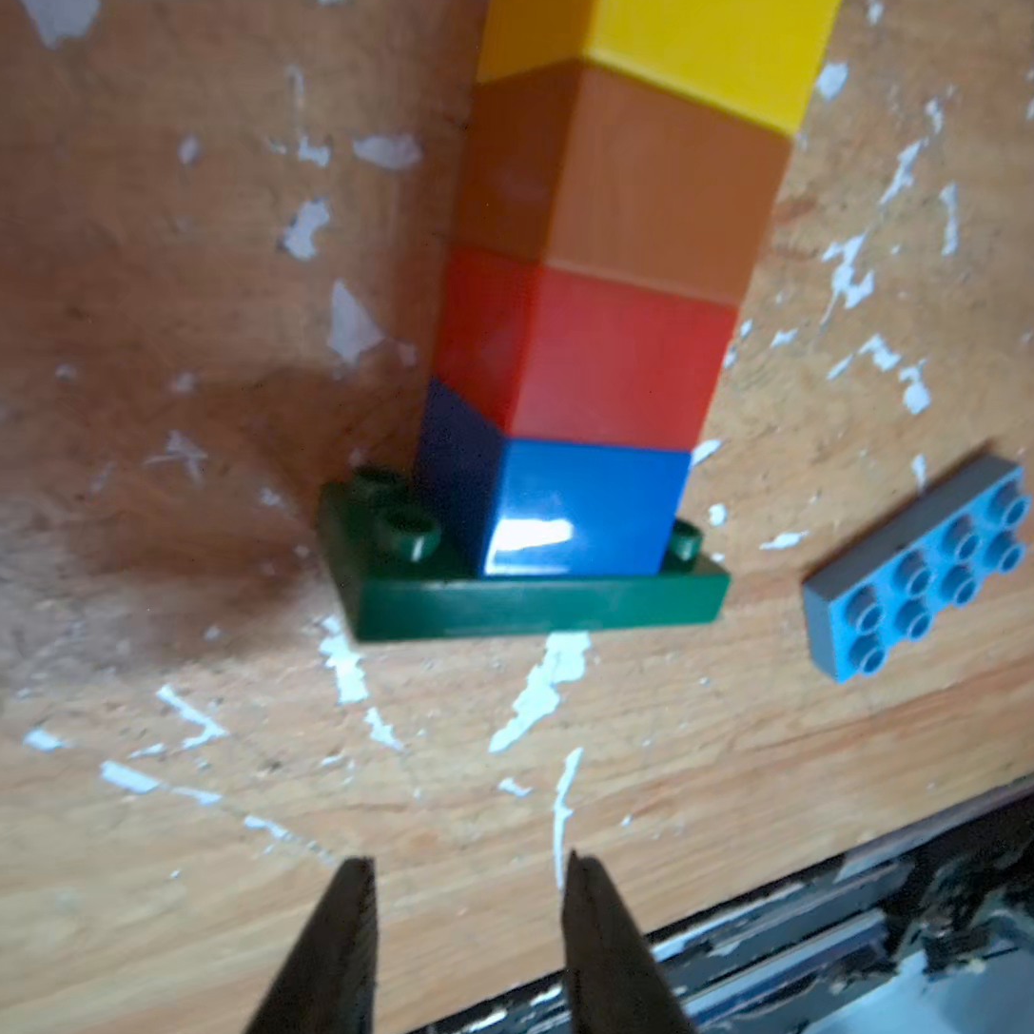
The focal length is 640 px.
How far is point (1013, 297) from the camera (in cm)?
15.3
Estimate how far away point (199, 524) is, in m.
0.103
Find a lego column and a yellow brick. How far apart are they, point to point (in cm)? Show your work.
Lego column: pixel (644, 77), depth ~ 7.1 cm
Yellow brick: pixel (720, 37), depth ~ 7.2 cm
Difference across the image ~ 1.0 cm
Depth difference = 7.2 - 7.1 = 0.1 cm
Distance = sqrt(difference across the image**2 + depth difference**2) = sqrt(1.0**2 + 0.1**2) = 1.0 cm
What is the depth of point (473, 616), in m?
0.091
